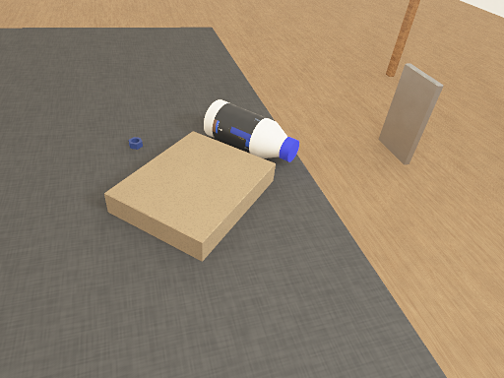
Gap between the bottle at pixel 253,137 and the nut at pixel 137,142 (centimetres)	8.4
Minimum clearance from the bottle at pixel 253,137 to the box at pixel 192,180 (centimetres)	1.6
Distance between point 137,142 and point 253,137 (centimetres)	16.0
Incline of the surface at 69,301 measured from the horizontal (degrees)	0
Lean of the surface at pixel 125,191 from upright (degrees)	90
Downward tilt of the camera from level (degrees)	40
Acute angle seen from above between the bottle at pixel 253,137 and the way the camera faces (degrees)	61
